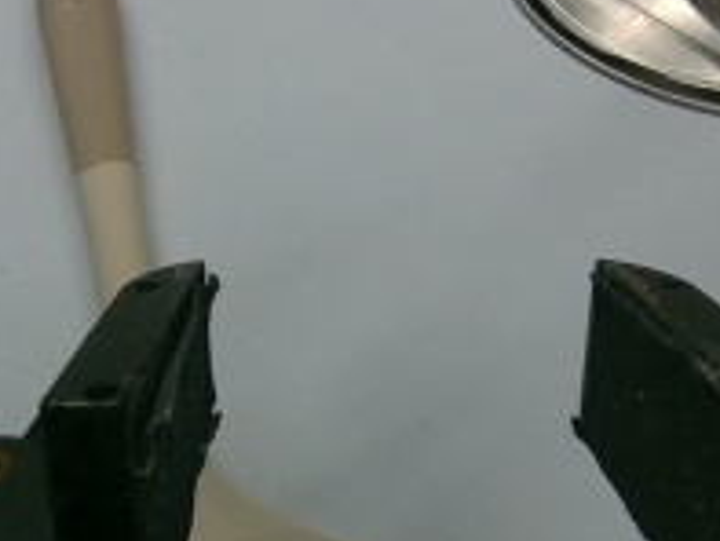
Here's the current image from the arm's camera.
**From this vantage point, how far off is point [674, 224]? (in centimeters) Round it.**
20cm

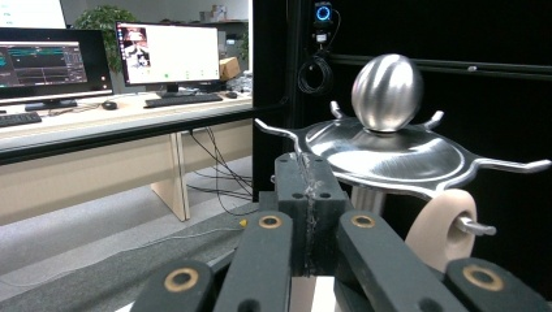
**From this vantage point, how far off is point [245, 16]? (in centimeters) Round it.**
430cm

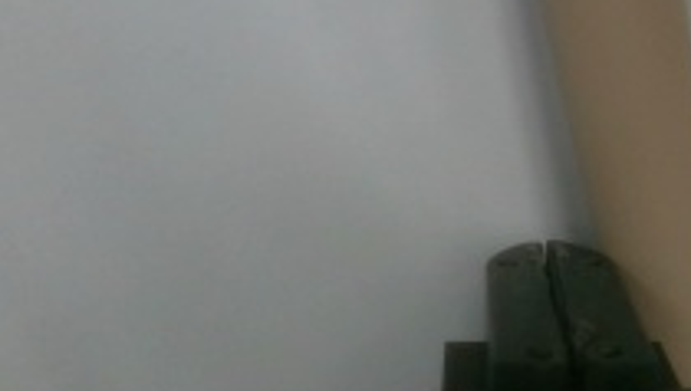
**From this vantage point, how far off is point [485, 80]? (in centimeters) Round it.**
12cm

